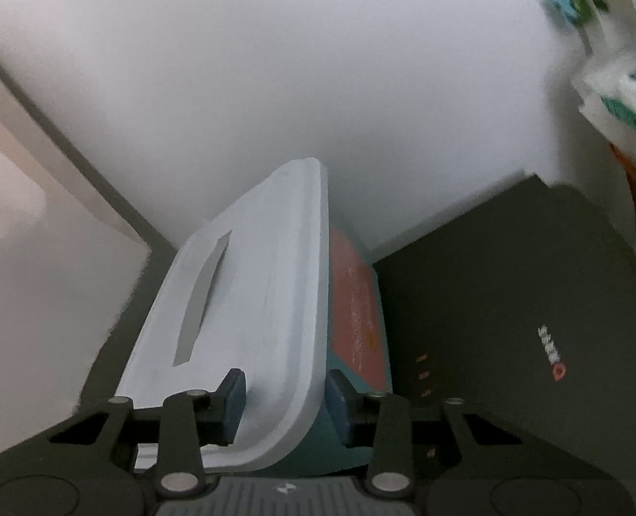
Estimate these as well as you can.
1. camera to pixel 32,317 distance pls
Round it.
25 cm.
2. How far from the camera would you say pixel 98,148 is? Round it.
40 cm.
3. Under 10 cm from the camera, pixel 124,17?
No.
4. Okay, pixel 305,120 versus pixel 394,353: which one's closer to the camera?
Pixel 394,353.
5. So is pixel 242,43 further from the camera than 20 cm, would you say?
Yes.
